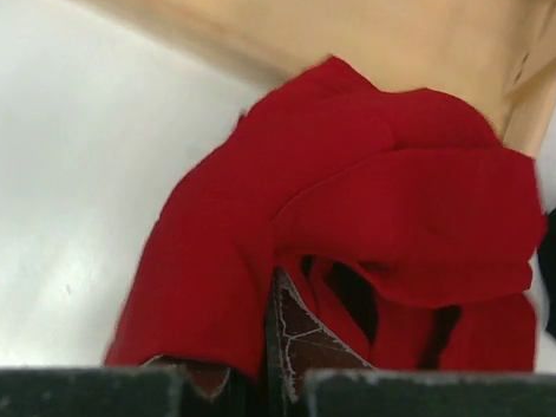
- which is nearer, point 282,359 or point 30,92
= point 282,359
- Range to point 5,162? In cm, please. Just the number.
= 44.0
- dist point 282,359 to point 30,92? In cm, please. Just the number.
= 45.4
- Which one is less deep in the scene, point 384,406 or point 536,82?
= point 384,406
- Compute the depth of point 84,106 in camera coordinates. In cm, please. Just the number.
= 45.8
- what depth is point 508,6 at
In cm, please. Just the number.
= 52.6
